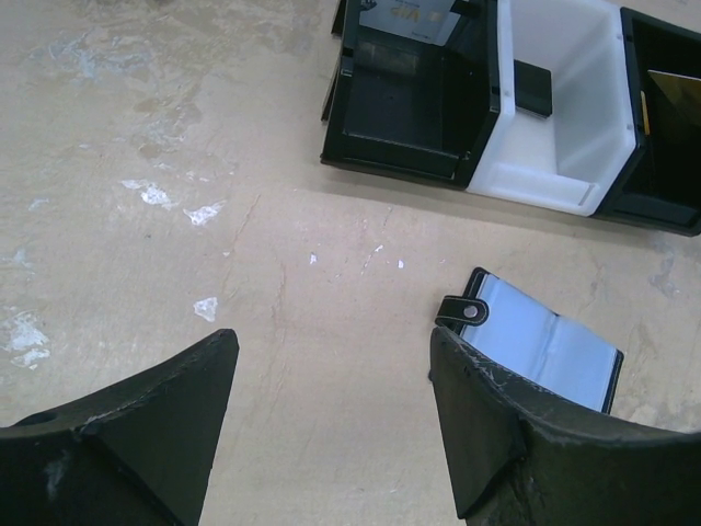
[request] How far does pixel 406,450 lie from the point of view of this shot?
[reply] 31.1 centimetres
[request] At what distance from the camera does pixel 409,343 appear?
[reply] 33.0 centimetres
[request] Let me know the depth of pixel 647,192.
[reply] 42.7 centimetres
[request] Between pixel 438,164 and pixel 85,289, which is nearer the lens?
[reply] pixel 85,289
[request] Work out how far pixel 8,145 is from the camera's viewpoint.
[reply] 29.2 centimetres
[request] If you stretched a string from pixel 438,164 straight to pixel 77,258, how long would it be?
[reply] 26.6 centimetres
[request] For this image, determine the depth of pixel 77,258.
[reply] 28.6 centimetres
